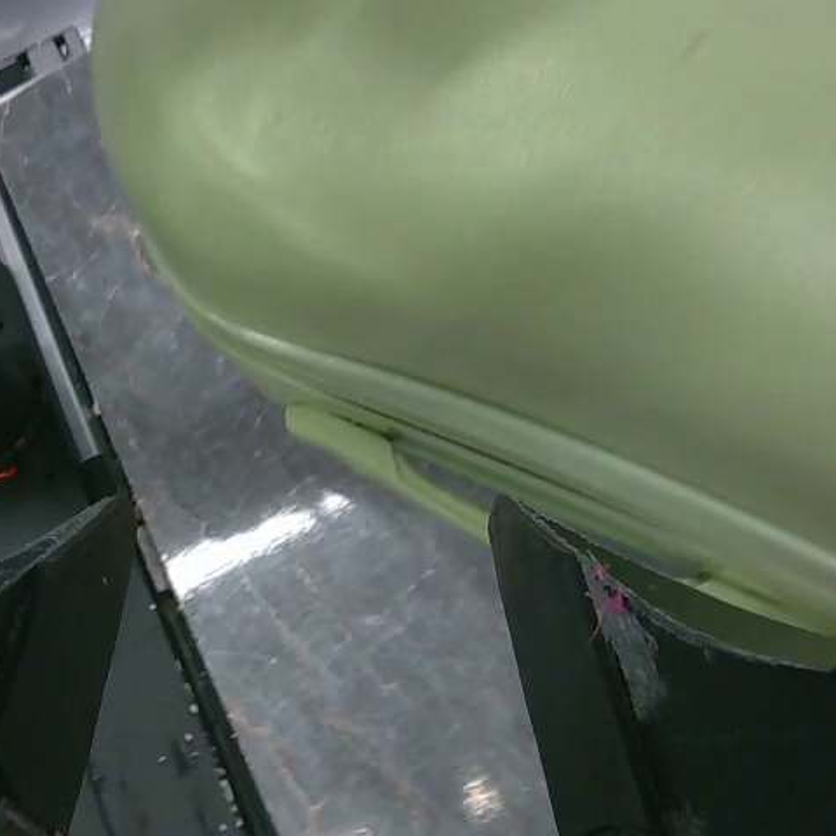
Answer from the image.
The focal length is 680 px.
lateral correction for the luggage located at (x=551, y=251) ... right
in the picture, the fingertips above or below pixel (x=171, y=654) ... above
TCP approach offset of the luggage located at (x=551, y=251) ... 4.5 cm
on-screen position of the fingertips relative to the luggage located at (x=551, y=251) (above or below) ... below
